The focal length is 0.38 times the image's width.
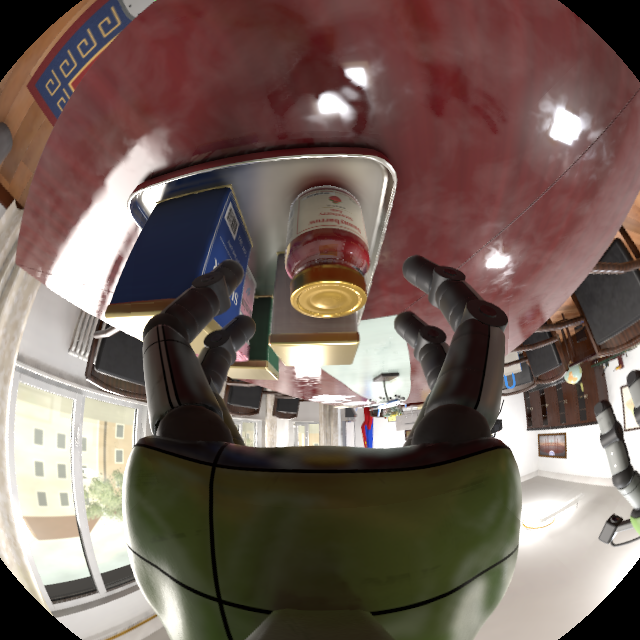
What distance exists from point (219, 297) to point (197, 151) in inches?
6.25

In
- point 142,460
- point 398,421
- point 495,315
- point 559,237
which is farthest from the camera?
point 398,421

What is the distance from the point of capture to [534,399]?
4.534 metres

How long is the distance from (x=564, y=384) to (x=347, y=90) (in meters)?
6.791

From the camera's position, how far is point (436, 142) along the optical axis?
0.490 ft

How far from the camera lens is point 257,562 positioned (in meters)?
0.018

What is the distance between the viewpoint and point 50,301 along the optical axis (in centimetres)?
93.2

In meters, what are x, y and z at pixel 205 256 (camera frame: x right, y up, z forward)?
(-0.082, 0.046, 0.156)

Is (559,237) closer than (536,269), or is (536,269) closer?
(559,237)

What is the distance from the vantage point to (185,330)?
0.264 feet

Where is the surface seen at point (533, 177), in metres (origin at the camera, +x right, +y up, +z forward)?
(0.229, 0.153, 0.151)

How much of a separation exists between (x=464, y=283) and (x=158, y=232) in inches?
8.96

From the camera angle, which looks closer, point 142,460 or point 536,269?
point 142,460

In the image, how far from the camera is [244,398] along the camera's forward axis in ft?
6.685

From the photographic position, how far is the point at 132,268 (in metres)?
0.154

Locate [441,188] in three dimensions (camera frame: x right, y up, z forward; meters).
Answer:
(0.122, 0.132, 0.195)

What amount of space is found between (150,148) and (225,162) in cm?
8.1

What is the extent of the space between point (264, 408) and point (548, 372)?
483.0 centimetres

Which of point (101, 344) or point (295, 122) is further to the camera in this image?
point (101, 344)

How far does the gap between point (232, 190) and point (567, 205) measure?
0.404 m

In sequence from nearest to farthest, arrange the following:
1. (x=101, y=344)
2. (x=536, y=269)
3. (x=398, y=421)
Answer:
(x=536, y=269)
(x=101, y=344)
(x=398, y=421)

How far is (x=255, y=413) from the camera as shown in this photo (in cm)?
223.1

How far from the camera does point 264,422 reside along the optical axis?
4.659 m
